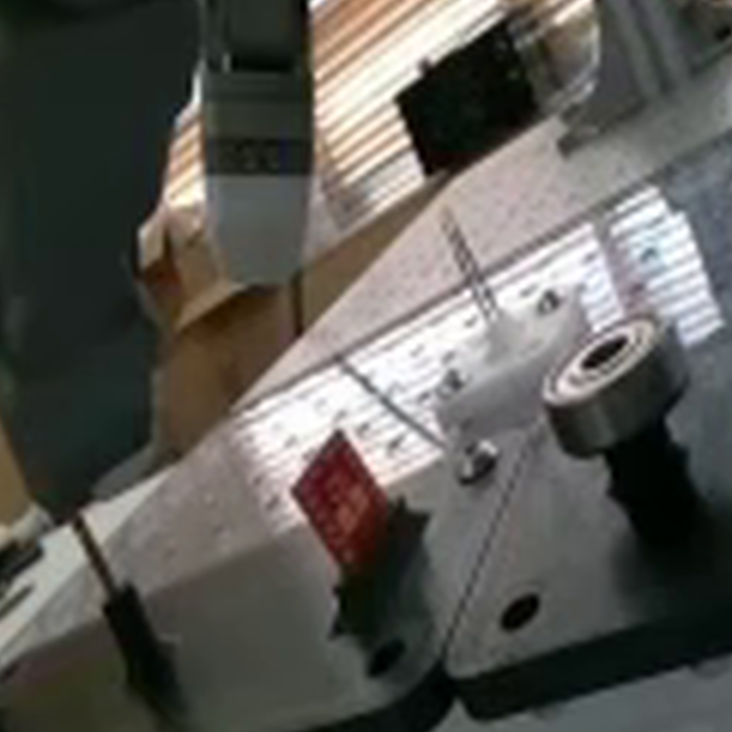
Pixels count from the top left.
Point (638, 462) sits 12.8 centimetres from the camera.
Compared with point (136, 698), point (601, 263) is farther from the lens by 8.1 centimetres.
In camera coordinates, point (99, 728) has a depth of 19.0 centimetres.
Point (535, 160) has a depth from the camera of 57.2 centimetres.
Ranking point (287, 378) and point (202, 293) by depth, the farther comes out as point (202, 293).
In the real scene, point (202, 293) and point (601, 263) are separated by 306.7 centimetres, point to point.
